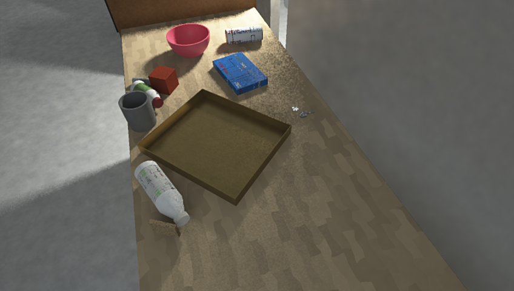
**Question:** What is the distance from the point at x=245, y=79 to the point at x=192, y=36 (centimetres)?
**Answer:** 33

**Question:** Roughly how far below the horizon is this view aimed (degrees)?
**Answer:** 49

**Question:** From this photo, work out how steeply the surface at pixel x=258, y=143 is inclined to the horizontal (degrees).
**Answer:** 0

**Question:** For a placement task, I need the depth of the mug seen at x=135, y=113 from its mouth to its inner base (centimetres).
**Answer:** 8

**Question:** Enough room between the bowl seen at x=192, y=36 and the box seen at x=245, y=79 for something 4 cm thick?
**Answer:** Yes.

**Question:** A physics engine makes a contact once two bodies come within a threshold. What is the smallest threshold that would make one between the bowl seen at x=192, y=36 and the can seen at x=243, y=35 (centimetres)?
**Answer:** 6

